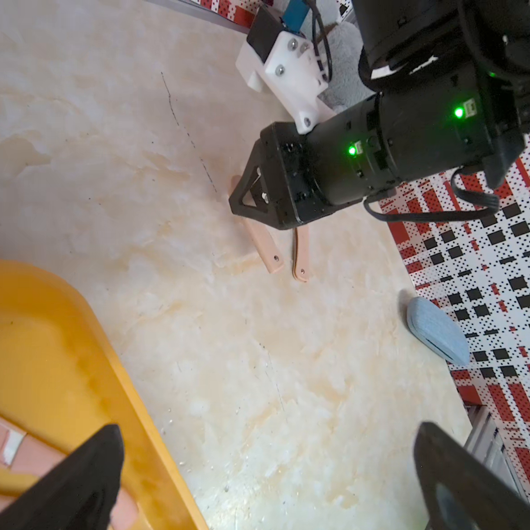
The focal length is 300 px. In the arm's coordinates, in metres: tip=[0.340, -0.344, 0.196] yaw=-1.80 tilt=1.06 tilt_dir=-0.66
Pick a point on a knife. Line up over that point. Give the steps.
Knife: at (263, 244)
Going straight down, the gripper lands at: (151, 431)
Offset right in the image ≈ 0.110 m
Offset up in the image ≈ 0.175 m
Image right, in the arm's axes = (cos(yaw), sin(yaw)) = (cos(-1.80), sin(-1.80)) = (-0.227, -0.974)
Image up, in the arm's axes = (-sin(yaw), cos(yaw)) = (0.974, -0.227)
Move = offset right × image right + offset up × image up = 0.110 × (-0.227, -0.974) + 0.175 × (0.974, -0.227) = (0.145, -0.147) m
New position = tip + move = (0.340, -0.344) + (0.145, -0.147) = (0.485, -0.491) m
Distance to move = √(0.145² + (-0.147)²) = 0.206 m
Lined up before the move (within 0.02 m)? 0.206 ≥ 0.02, so no
